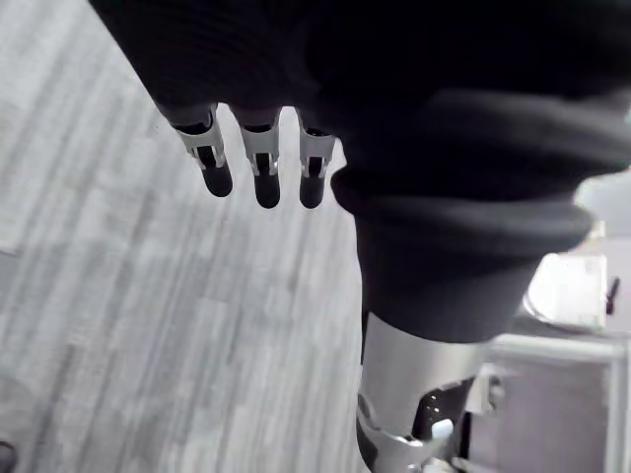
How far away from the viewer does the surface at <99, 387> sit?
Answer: 22.0in.
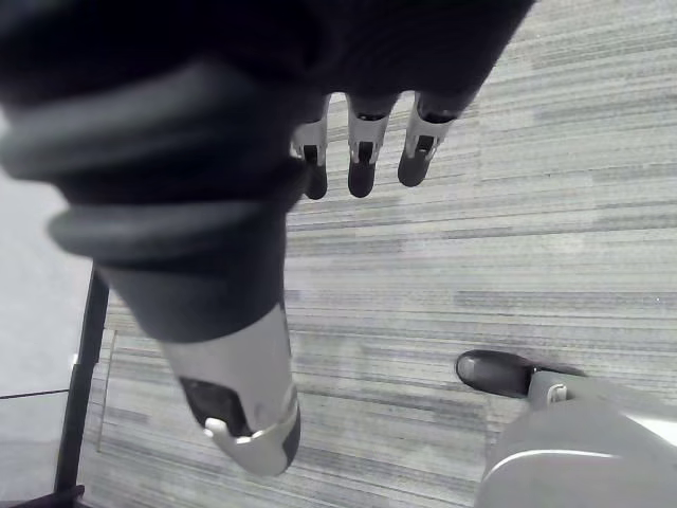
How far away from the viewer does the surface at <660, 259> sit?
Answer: 19.2in.
